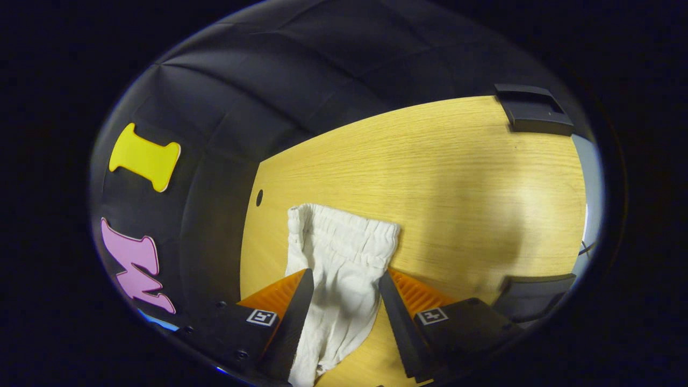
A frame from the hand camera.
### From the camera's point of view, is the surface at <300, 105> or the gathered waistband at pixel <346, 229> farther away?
the surface at <300, 105>

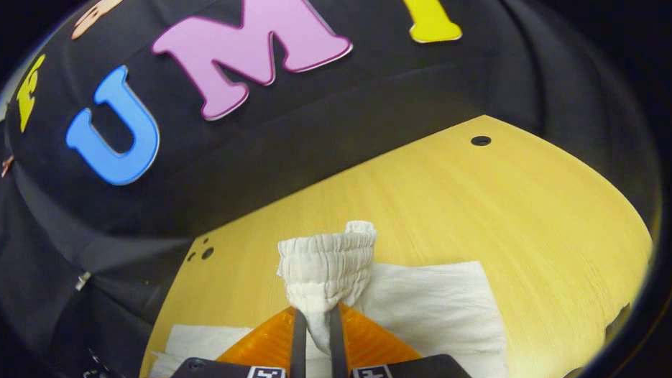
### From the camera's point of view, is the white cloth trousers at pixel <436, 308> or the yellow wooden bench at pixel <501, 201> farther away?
the yellow wooden bench

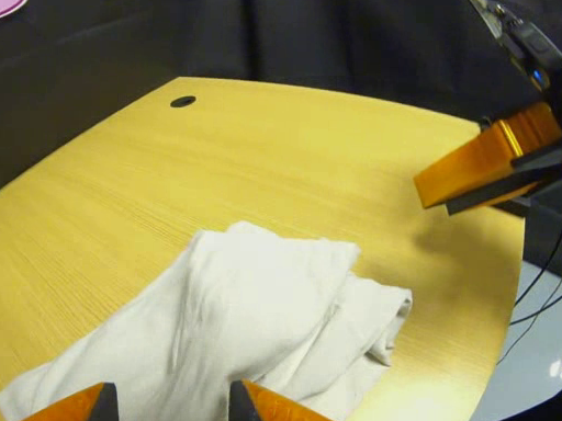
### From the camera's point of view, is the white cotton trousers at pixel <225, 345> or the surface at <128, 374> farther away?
the surface at <128, 374>

